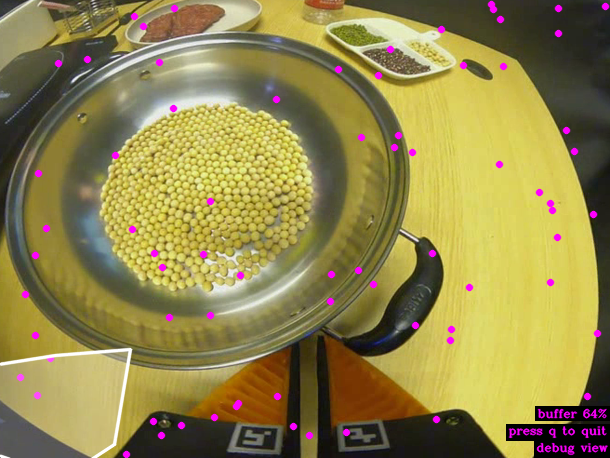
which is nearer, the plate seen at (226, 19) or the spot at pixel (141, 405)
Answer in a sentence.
The spot at pixel (141, 405) is nearer the lens.
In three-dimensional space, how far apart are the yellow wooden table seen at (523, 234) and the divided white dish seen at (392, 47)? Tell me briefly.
Estimated: 29.9 centimetres.
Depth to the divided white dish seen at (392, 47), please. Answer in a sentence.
I'd say 30.7 centimetres.
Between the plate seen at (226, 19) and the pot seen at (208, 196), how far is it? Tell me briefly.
About 35.1 centimetres apart.
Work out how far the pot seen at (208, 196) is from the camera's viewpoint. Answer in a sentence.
It's 18.9 centimetres away.
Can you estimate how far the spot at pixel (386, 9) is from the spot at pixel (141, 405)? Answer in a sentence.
I get 67.3 centimetres.
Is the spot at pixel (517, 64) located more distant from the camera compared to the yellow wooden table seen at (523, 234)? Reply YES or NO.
YES.
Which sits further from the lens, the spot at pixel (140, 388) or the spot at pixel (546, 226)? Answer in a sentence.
The spot at pixel (546, 226) is farther.
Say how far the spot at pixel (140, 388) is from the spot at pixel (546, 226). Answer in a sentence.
That's roughly 38.2 centimetres.
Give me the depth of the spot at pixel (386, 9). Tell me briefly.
Looks like 37.7 centimetres.
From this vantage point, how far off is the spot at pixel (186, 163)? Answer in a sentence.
I'd estimate 19.7 centimetres.
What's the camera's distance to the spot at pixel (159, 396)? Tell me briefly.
Roughly 14.9 centimetres.
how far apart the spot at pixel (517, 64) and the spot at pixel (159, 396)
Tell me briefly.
Looks like 72.1 centimetres.
